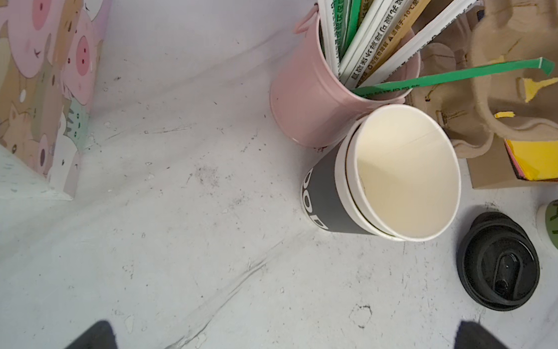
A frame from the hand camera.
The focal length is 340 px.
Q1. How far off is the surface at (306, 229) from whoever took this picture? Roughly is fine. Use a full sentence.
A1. Along the camera's viewing axis, the surface at (306, 229) is 13 inches out.

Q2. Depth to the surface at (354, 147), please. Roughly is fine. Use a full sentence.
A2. Relative to the camera, the surface at (354, 147) sits at a depth of 9 inches.

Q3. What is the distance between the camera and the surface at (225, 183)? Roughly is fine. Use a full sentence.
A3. The estimated depth of the surface at (225, 183) from the camera is 12 inches.

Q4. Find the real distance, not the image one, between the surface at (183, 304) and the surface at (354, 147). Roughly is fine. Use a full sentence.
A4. The actual distance between the surface at (183, 304) and the surface at (354, 147) is close to 7 inches.

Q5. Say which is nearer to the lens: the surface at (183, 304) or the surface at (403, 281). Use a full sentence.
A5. Comparing how far the surface at (183, 304) and the surface at (403, 281) are from the camera, the nearer is the surface at (183, 304).

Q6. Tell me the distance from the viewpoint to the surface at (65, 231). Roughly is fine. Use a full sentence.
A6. The photo places the surface at (65, 231) at a depth of 10 inches.

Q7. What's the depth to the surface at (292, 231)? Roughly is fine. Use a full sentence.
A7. Measured from the camera, the surface at (292, 231) is 13 inches away.

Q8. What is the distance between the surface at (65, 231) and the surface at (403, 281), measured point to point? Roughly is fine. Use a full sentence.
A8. Between the surface at (65, 231) and the surface at (403, 281), the distance is 12 inches.

